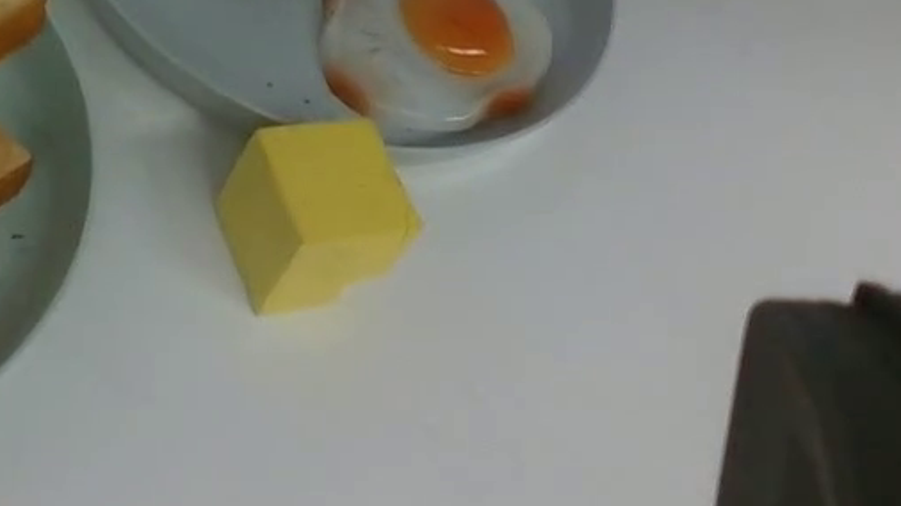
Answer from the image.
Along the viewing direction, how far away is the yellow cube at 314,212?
about 39.3 centimeters
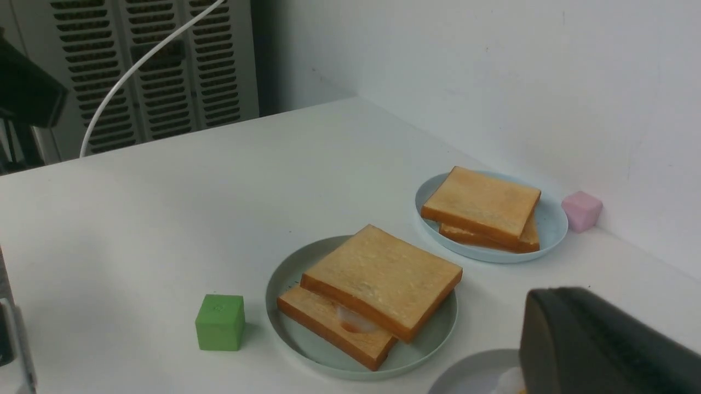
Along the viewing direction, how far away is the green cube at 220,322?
about 43.0 centimeters
